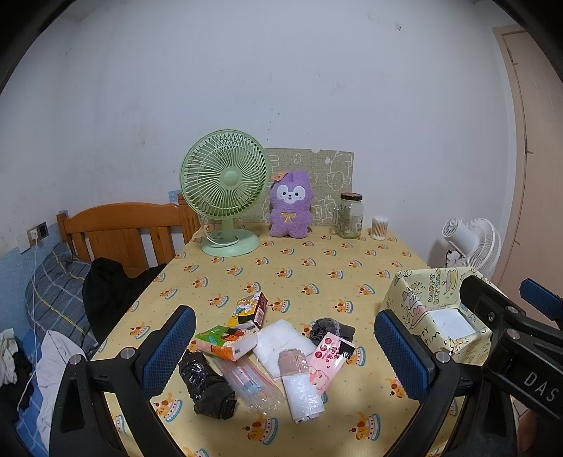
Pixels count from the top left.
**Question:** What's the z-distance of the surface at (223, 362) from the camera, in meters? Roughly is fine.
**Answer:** Approx. 0.24 m

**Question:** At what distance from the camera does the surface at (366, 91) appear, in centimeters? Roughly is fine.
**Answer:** Approx. 59 cm

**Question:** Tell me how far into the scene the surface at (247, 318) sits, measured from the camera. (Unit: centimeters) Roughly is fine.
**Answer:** Approx. 30 cm

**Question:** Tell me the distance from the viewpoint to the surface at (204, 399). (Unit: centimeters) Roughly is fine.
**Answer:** Approx. 18 cm

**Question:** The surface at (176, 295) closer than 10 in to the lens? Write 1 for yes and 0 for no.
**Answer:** 0

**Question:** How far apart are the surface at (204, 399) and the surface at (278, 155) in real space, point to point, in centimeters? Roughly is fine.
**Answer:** Approx. 71 cm

